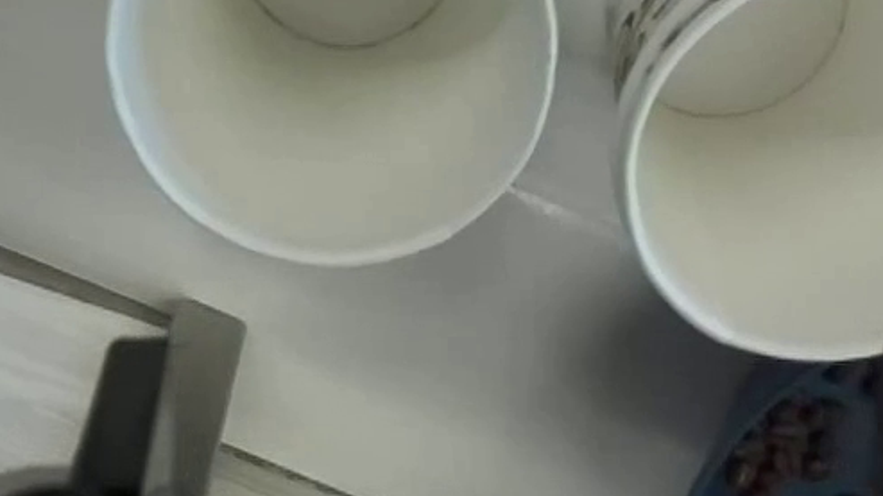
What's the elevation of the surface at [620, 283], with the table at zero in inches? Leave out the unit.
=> 0.0
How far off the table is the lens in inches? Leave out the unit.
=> 14.4
